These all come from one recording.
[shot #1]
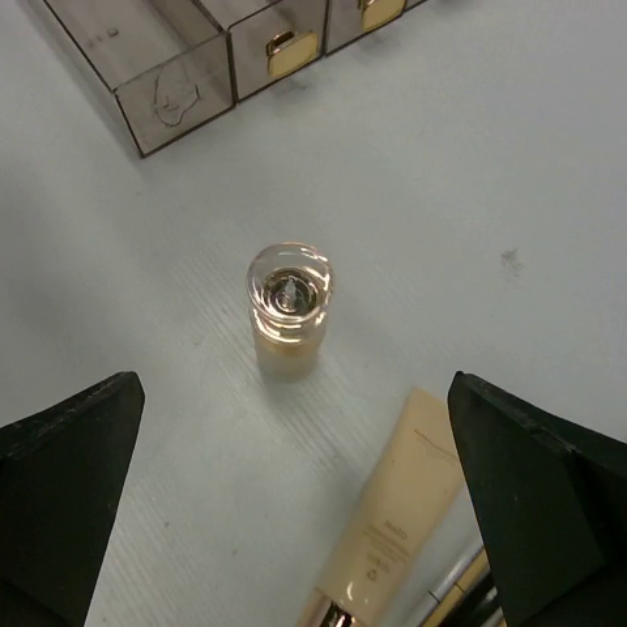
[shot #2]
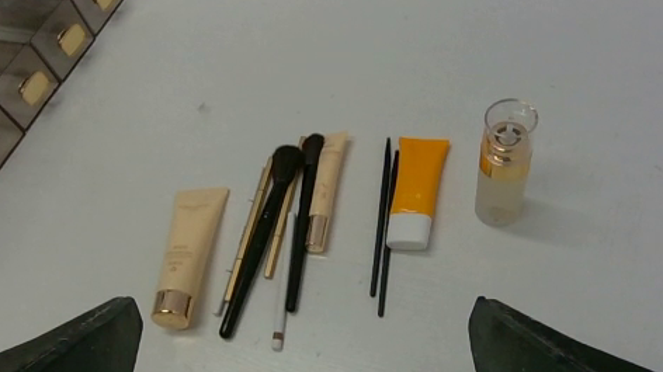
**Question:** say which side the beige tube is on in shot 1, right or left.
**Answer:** Right.

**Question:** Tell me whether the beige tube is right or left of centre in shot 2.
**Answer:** Left.

